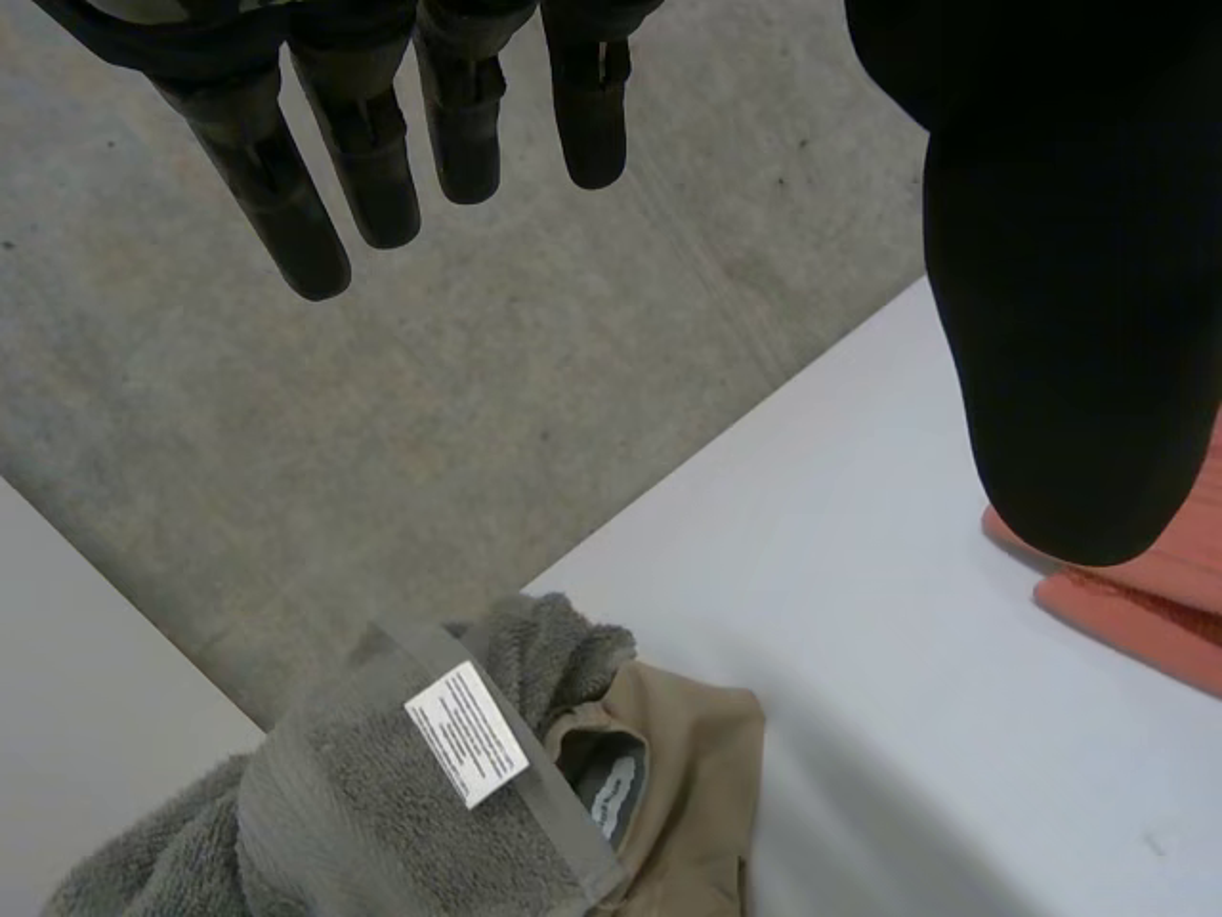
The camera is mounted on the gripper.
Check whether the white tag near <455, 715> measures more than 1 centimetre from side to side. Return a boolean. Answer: true
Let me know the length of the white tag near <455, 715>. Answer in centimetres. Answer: approx. 4.3 centimetres
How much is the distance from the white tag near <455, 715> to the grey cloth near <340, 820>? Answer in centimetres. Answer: approx. 5.3 centimetres
